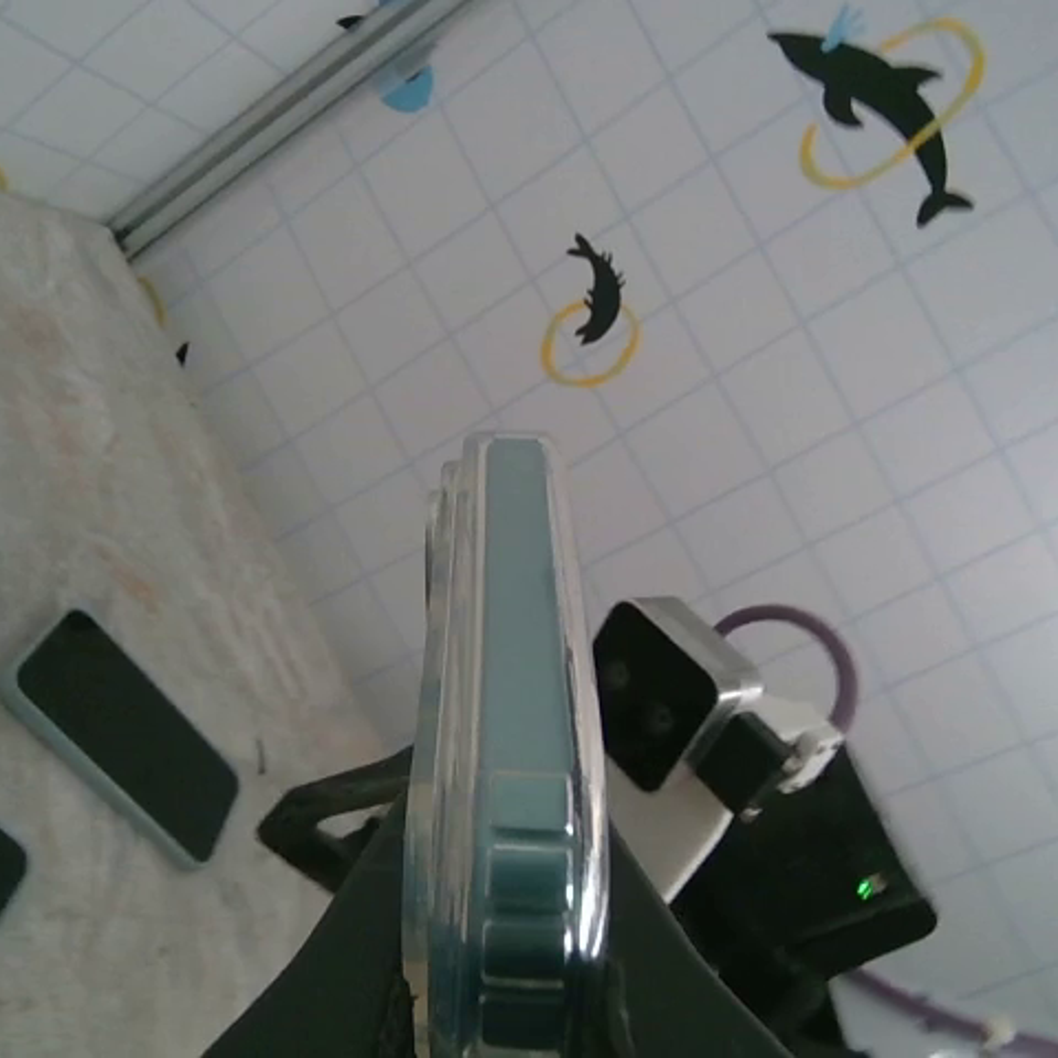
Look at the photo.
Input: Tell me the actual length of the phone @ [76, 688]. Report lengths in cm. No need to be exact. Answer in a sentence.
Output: The estimate for the length of the phone @ [76, 688] is 14 cm.
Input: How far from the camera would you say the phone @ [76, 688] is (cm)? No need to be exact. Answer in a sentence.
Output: The range from the camera to the phone @ [76, 688] is 44 cm.
